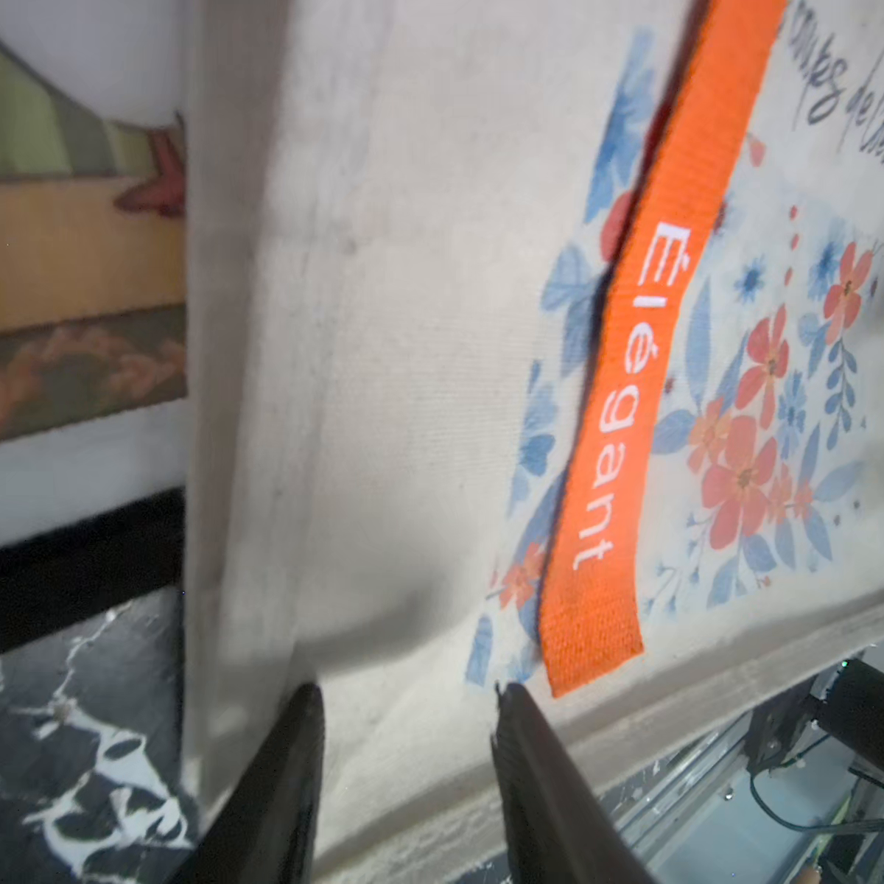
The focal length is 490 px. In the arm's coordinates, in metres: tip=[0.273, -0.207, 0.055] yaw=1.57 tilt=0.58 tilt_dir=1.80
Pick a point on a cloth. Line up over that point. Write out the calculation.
Cloth: at (418, 142)
Going straight down, the gripper lands at: (326, 587)
Gap right in the picture ≈ 0.006 m
Gap up in the picture ≈ 0.092 m
Picture right, in the arm's axes = (cos(yaw), sin(yaw)) = (cos(1.57), sin(1.57)) = (0.001, 1.000)
Picture up, in the arm's axes = (-sin(yaw), cos(yaw)) = (-1.000, 0.001)
Move = gap right × picture right + gap up × picture up = 0.006 × (0.001, 1.000) + 0.092 × (-1.000, 0.001) = (-0.092, 0.006) m
Goal = tip + move = (0.273, -0.207) + (-0.092, 0.006) = (0.181, -0.201) m
Length of the move = √((-0.092)² + 0.006²) = 0.092 m
Lined up before moving (within 0.02 m)? 0.092 ≥ 0.02, so no
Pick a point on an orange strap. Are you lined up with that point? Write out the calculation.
Orange strap: at (688, 155)
Going straight down, the gripper lands at: (326, 587)
Gap right in the picture ≈ 0.073 m
Gap up in the picture ≈ 0.096 m
Picture right, in the arm's axes = (cos(yaw), sin(yaw)) = (cos(1.57), sin(1.57)) = (0.001, 1.000)
Picture up, in the arm's axes = (-sin(yaw), cos(yaw)) = (-1.000, 0.001)
Move = gap right × picture right + gap up × picture up = 0.073 × (0.001, 1.000) + 0.096 × (-1.000, 0.001) = (-0.096, 0.073) m
Goal = tip + move = (0.273, -0.207) + (-0.096, 0.073) = (0.177, -0.134) m
Length of the move = √((-0.096)² + 0.073²) = 0.121 m
Lined up (within 0.02 m)? 0.121 ≥ 0.02, so no
